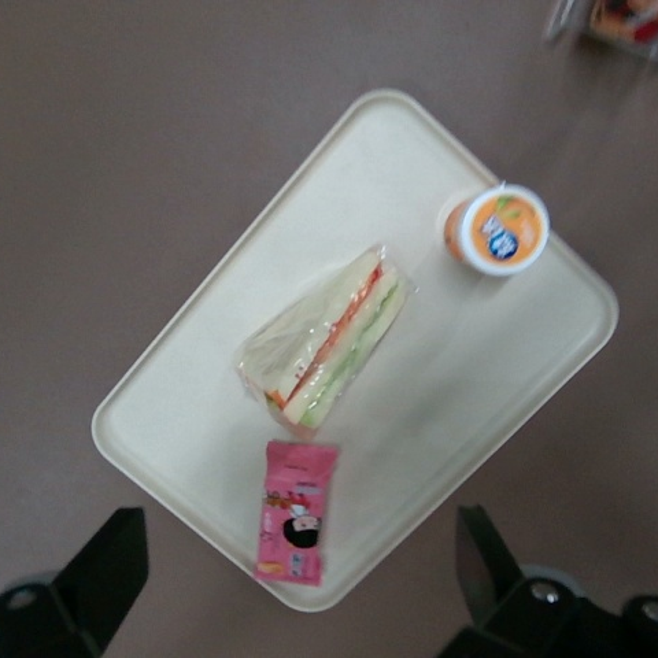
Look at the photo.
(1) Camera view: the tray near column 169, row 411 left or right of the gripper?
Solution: left
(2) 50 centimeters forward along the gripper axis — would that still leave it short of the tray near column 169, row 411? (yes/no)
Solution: no
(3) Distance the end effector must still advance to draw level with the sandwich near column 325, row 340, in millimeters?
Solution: 247 millimeters
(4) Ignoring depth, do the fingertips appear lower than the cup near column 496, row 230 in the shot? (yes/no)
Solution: yes
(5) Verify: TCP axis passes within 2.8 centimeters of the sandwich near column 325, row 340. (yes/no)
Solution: yes
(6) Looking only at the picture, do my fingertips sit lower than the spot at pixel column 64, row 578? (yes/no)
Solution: no
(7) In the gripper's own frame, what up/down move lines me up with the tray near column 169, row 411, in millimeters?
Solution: 53 millimeters down
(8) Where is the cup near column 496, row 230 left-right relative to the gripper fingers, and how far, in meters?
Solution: 0.106 meters right
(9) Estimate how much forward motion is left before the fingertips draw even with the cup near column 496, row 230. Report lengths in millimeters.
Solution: 186 millimeters
